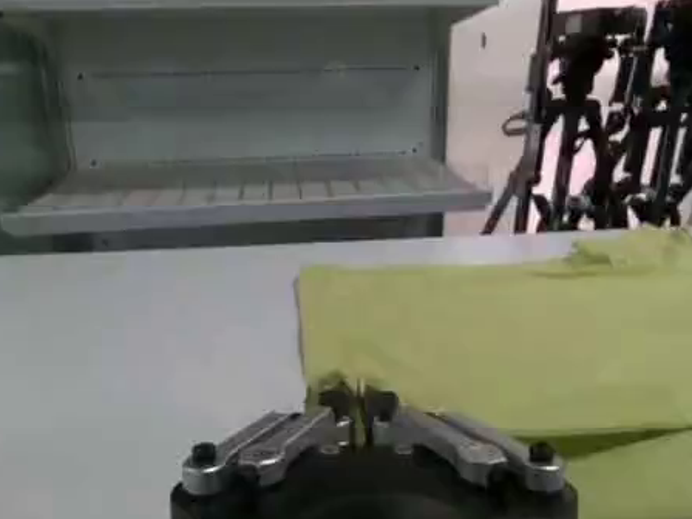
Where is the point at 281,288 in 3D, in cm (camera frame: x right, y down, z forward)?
(-5.8, 2.6, 45.3)

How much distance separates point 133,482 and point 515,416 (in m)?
0.207

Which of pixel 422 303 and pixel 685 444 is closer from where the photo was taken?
pixel 685 444

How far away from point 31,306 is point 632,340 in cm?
47.5

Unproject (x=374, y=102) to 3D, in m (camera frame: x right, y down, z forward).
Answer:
(0.068, -0.384, 1.264)

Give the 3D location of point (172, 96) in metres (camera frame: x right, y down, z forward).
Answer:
(-0.407, -0.381, 1.184)

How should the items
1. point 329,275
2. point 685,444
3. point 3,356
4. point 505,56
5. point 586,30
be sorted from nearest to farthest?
point 685,444
point 3,356
point 329,275
point 586,30
point 505,56

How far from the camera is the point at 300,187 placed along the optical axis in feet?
3.431

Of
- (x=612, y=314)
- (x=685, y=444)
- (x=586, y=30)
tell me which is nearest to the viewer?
(x=685, y=444)

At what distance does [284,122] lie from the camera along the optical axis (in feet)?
4.086

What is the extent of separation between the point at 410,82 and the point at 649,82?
0.514m

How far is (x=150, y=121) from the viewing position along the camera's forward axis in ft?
3.916

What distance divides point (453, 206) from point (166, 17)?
2.484ft

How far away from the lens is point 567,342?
1.208 ft

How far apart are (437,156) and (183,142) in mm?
634

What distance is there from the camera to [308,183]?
107.0cm

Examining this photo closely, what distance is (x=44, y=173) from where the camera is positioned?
1.099m

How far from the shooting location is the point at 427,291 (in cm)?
44.7

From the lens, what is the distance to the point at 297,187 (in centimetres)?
104.6

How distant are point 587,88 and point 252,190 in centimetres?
74.0

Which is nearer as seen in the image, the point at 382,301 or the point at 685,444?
the point at 685,444

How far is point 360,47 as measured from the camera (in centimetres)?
121.7

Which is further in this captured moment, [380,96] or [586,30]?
[380,96]
